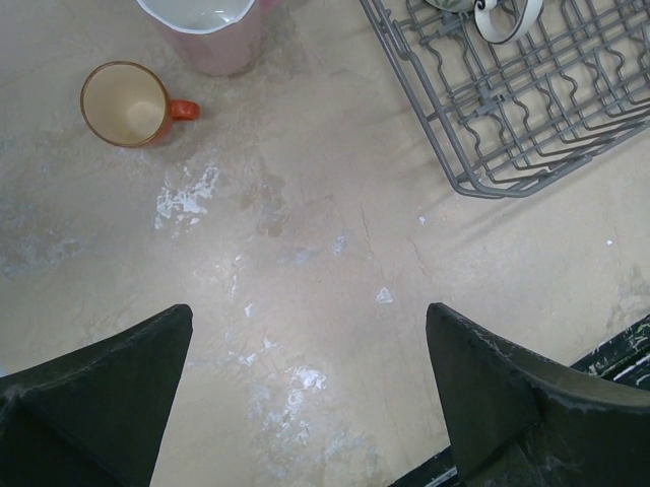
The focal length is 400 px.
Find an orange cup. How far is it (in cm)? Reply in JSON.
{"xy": [129, 111], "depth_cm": 35.3}
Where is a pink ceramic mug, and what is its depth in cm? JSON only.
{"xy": [215, 35], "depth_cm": 25.7}
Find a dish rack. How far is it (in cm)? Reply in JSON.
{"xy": [518, 114], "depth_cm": 39.5}
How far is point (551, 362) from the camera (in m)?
0.09
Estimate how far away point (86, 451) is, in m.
0.08
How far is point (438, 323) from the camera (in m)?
0.13
